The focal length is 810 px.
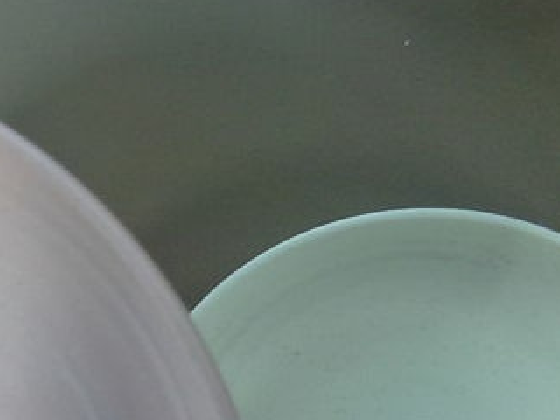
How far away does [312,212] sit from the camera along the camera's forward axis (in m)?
0.270

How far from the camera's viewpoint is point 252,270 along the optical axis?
26.2 centimetres

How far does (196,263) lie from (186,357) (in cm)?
11.7

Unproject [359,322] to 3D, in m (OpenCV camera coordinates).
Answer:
(0.026, 0.037, 0.265)

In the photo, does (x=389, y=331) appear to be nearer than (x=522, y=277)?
No

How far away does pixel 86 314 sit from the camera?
0.567ft

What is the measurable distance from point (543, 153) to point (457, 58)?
0.129ft

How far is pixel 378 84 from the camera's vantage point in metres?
0.265

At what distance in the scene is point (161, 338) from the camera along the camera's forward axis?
164 millimetres

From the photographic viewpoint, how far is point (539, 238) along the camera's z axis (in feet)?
0.767

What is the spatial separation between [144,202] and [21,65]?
0.208 feet

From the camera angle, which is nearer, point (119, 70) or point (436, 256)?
point (436, 256)

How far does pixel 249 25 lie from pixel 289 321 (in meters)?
0.097

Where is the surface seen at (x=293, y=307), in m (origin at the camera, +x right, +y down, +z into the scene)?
(0.004, 0.032, 0.267)

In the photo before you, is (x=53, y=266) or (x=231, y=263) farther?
(x=231, y=263)

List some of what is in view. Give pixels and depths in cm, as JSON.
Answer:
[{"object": "cream plate", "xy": [471, 410], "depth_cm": 26.5}]

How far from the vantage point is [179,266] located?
276mm

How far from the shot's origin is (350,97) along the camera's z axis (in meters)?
0.266
